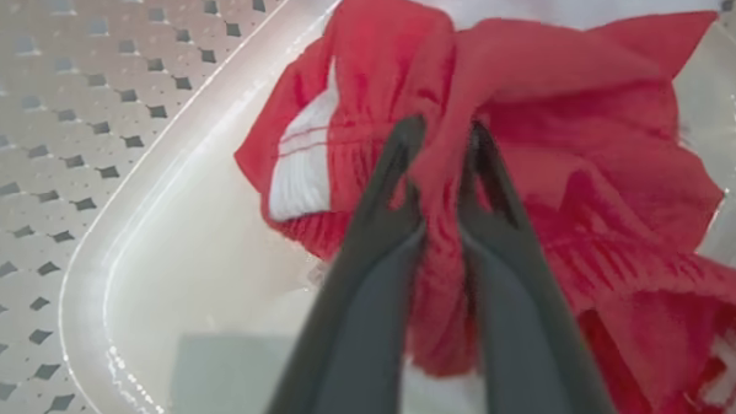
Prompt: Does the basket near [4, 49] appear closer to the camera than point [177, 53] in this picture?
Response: yep

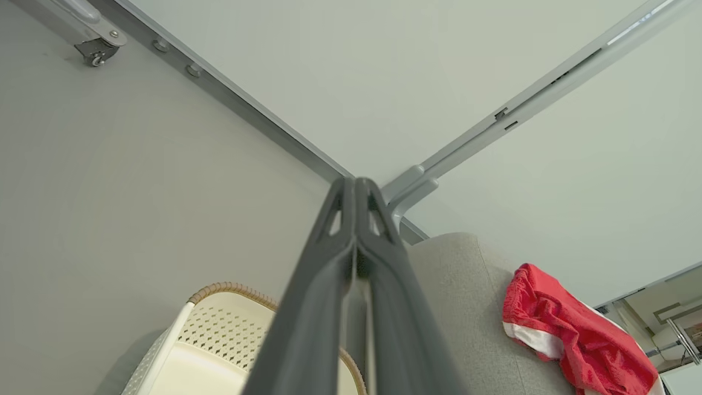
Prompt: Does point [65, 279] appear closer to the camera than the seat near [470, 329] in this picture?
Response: yep

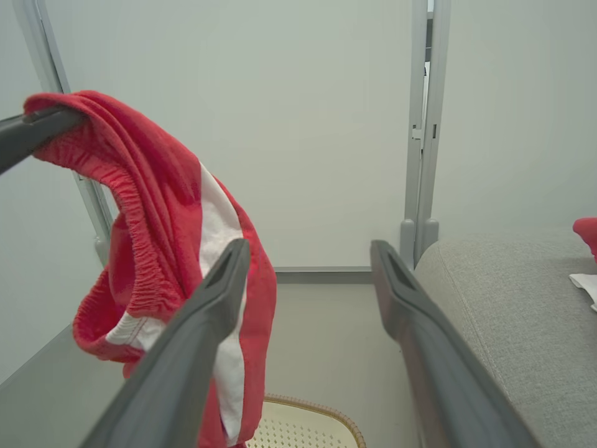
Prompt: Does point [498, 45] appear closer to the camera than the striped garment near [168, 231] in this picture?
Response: nope

